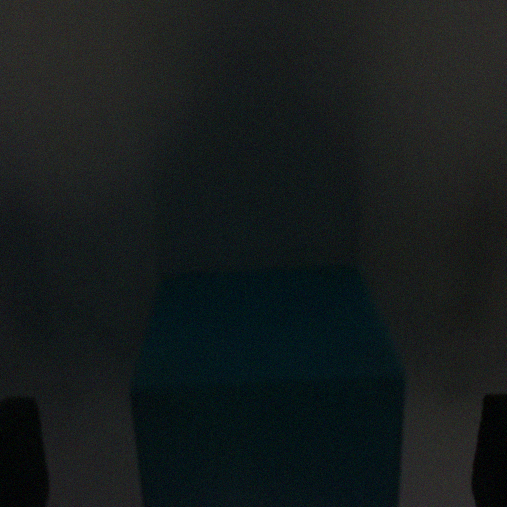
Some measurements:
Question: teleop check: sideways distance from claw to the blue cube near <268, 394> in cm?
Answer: 0.3 centimetres left

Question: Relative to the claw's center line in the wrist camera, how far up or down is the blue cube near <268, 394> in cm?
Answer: 1.8 centimetres up

